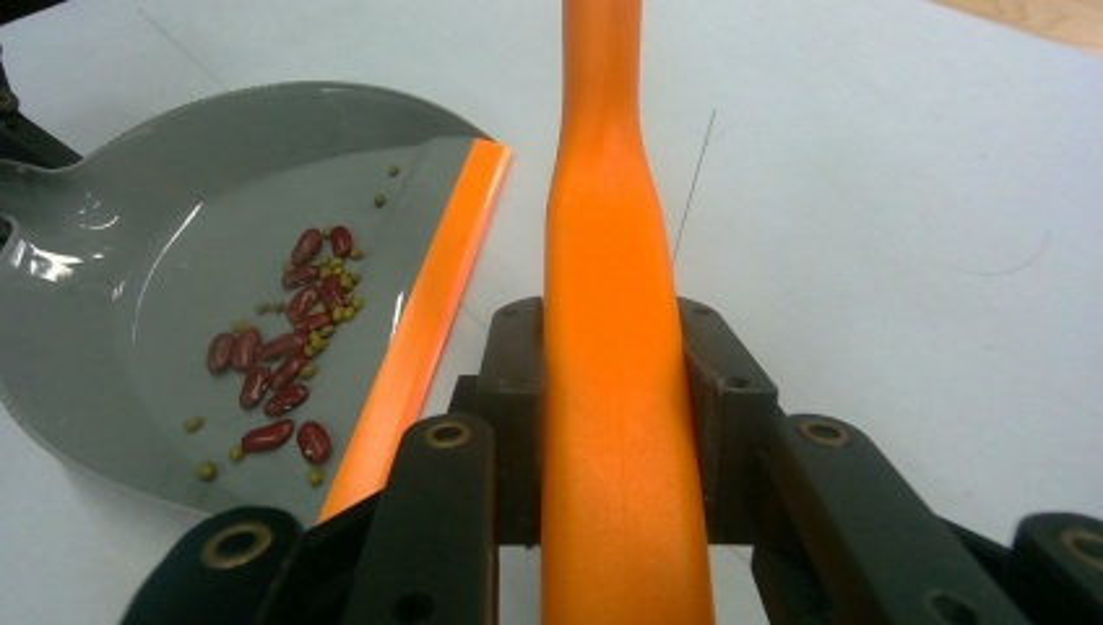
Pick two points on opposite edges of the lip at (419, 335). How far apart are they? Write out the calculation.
Actual size ≈ 1.9 cm
Endpoints: (397, 326), (443, 345)
Size in the image = √((443 - 397)² + (345 - 326)²) = 50 px
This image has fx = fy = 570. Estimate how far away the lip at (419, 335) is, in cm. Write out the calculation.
Depth = focal length · actual size / size in the image = 570 · 1.9 / 50 = 21.7 cm
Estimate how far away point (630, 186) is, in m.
0.11
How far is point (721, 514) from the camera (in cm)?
7.9
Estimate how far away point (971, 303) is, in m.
0.20
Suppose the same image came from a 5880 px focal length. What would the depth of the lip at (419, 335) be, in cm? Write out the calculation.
Depth = focal length · actual size / size in the image = 5880 · 1.9 / 50 = 223.4 cm
